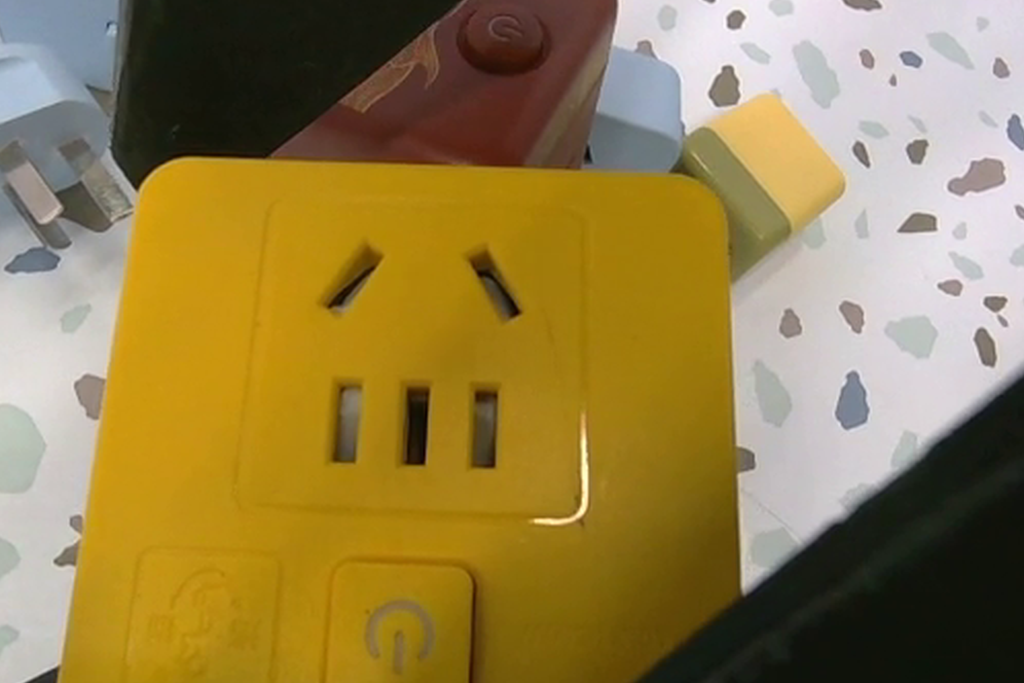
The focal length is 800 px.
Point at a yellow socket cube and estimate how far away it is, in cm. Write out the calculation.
Pixel: (408, 470)
Endpoints: (95, 466), (734, 492)
Apparent span = √((734 − 95)² + (492 − 466)²) = 640 px
True span ≈ 5.6 cm
Distance from the camera = focal length × true span ÷ apparent span = 800 × 5.6 ÷ 640 = 7.0 cm
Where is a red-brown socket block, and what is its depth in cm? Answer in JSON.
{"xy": [480, 48], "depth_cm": 12.8}
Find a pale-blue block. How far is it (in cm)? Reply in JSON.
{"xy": [638, 110], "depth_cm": 19.5}
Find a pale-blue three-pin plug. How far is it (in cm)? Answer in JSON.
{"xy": [17, 130], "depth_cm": 16.5}
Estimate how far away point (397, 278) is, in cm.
7.4
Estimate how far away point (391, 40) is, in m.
0.101
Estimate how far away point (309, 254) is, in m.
0.075
